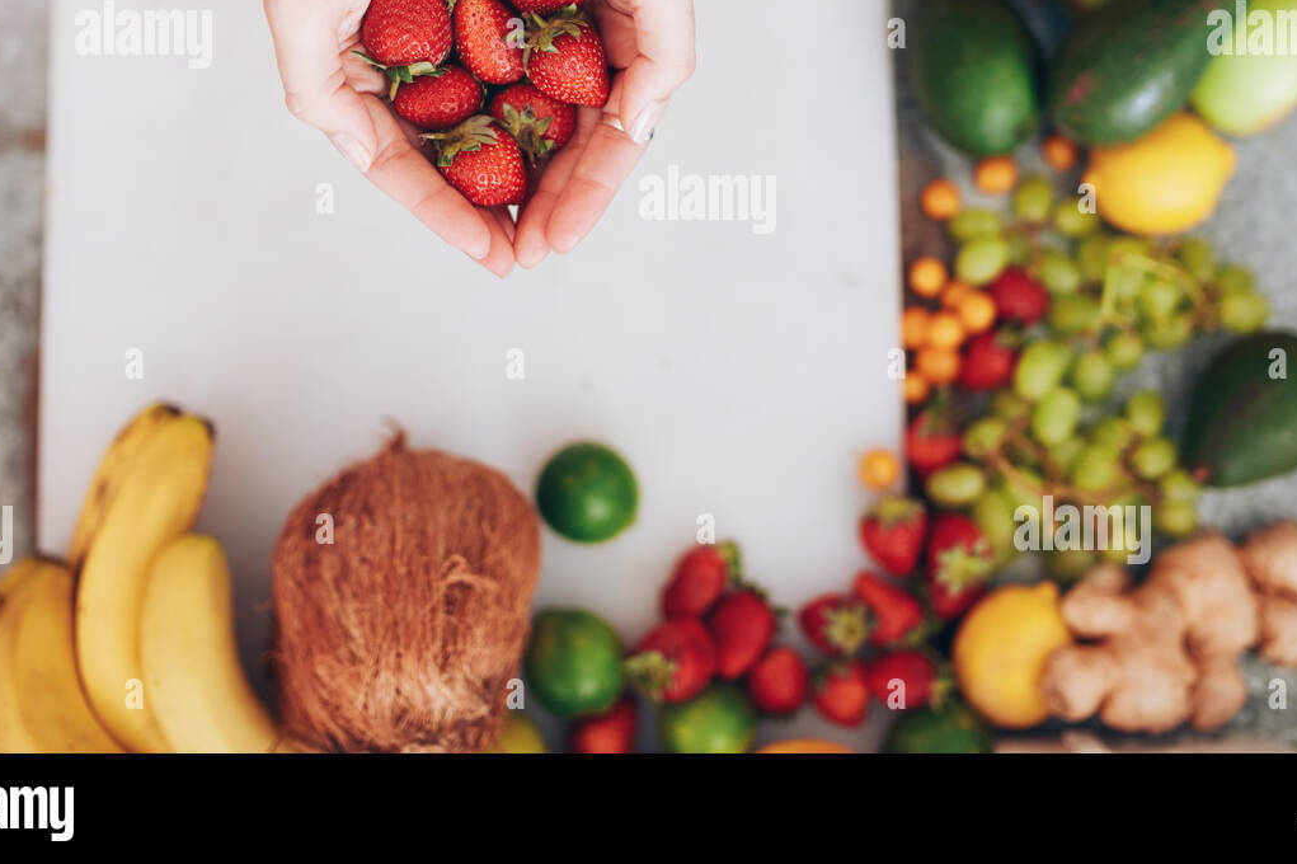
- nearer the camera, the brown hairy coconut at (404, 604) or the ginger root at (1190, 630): The brown hairy coconut.
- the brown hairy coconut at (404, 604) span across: 11.9 cm.
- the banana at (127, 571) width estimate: 3.0 cm.
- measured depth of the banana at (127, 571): 61.0 cm.
